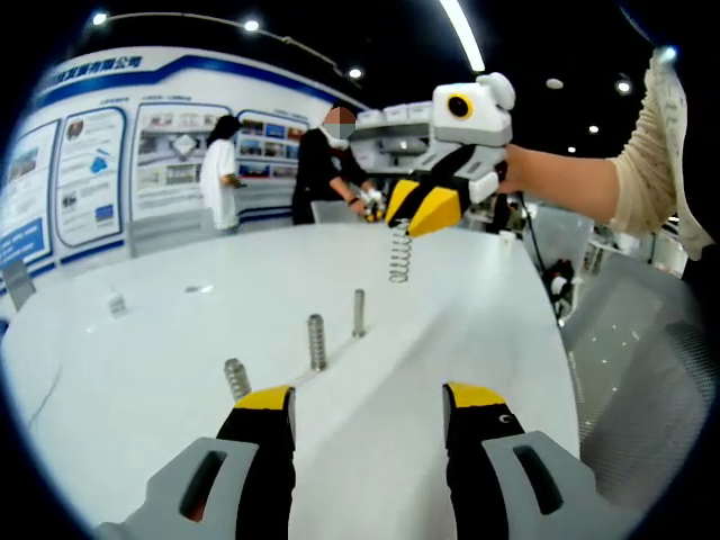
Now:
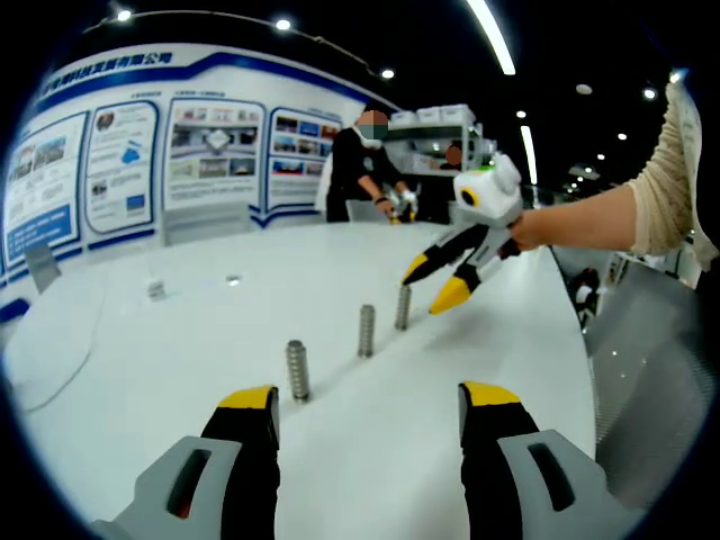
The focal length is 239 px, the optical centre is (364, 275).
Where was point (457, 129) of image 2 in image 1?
[424, 127]
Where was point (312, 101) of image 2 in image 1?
[278, 103]
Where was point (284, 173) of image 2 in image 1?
[250, 177]
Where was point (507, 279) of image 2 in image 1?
[478, 272]
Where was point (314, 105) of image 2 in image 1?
[280, 106]
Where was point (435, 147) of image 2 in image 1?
[403, 145]
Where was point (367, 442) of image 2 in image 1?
[325, 464]
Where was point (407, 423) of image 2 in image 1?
[369, 441]
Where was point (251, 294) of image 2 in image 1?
[210, 304]
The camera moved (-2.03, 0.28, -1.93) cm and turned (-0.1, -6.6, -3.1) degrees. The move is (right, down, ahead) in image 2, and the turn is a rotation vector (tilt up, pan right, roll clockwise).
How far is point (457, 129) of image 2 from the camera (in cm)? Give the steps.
In image 1: (424, 127)
Lens distortion: too large to triangulate
Depth by eye ≈ 210.0 cm
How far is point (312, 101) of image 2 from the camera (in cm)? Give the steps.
In image 1: (278, 103)
Lens distortion: too large to triangulate
Depth by eye ≈ 204.6 cm
